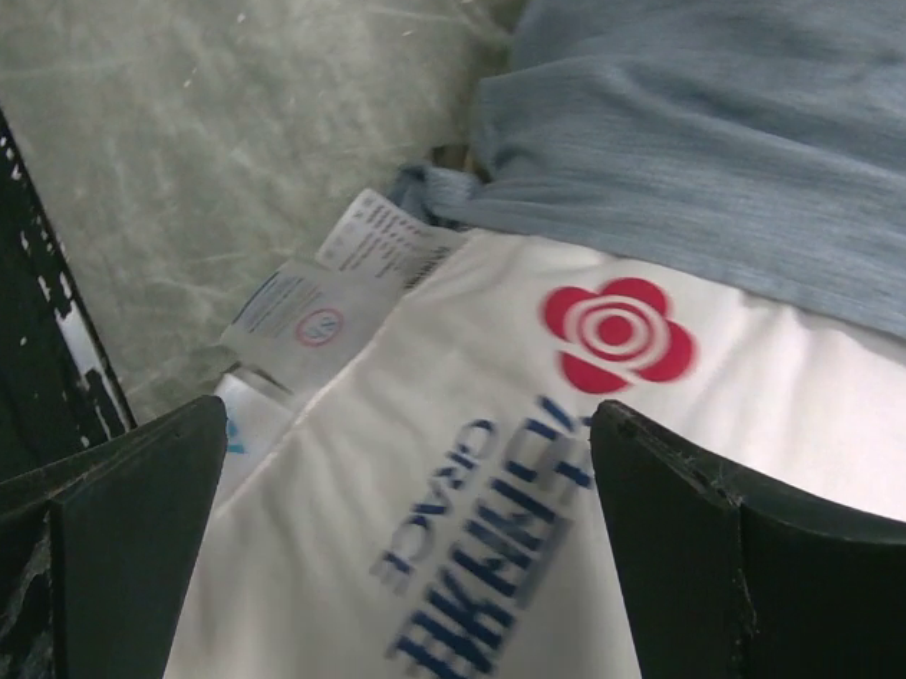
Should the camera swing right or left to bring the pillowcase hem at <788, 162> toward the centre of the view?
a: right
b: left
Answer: a
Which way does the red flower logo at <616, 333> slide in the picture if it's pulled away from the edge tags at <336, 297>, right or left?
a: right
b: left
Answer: a
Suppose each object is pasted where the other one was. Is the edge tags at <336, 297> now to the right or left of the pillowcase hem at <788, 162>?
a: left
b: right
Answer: b
